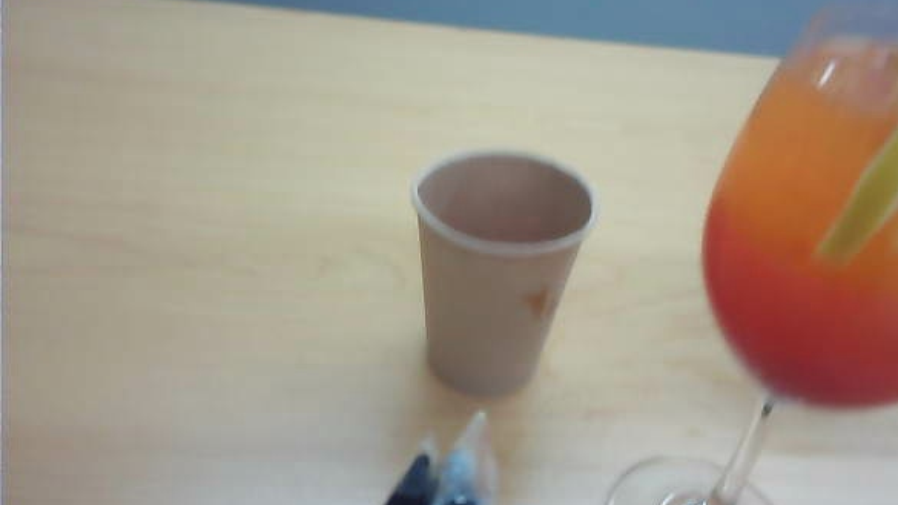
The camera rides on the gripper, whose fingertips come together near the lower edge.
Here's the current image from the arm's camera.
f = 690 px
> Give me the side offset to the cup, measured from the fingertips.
right 9 mm
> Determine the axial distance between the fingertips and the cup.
213 mm
